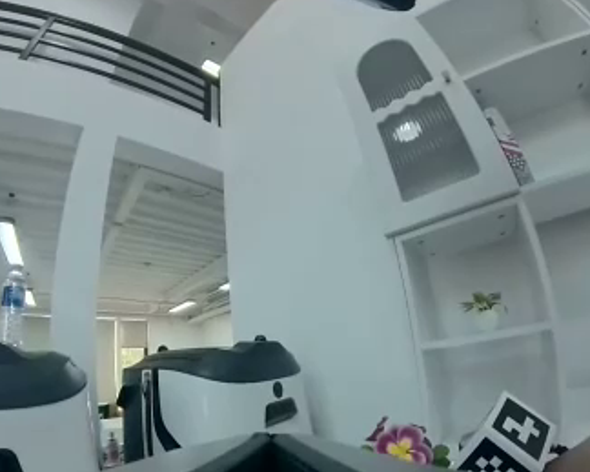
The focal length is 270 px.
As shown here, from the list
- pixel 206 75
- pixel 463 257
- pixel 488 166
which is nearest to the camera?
pixel 488 166

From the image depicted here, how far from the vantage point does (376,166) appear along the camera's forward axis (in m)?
0.689

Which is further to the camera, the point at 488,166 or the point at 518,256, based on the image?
the point at 518,256

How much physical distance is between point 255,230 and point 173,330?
15.897 ft

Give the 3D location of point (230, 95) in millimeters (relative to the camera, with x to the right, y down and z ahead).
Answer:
(-491, -1147, 2159)

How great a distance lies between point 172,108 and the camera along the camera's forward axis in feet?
6.055

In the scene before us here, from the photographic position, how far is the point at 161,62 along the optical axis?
2.246 metres

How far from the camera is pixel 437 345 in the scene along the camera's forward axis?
50.1 cm

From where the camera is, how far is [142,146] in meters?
1.590

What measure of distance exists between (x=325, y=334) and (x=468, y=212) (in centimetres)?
71.2

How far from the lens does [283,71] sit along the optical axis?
1.680m

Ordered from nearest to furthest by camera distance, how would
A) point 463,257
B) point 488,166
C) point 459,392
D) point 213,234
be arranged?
point 488,166 < point 459,392 < point 463,257 < point 213,234

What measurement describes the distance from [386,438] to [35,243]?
3874 millimetres

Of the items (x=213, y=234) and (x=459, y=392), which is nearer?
(x=459, y=392)

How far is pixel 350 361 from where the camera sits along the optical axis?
0.932 metres

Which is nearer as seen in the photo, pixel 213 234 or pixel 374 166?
pixel 374 166

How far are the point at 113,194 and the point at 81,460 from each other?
2.212 meters

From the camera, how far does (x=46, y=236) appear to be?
2444 millimetres

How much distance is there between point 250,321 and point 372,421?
2.643 ft

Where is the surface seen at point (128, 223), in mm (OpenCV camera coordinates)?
(-1733, -200, 2630)

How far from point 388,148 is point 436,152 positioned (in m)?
0.118

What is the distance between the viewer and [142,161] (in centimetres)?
169.7

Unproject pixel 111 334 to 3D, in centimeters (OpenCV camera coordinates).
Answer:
(-356.3, 177.6, 439.7)
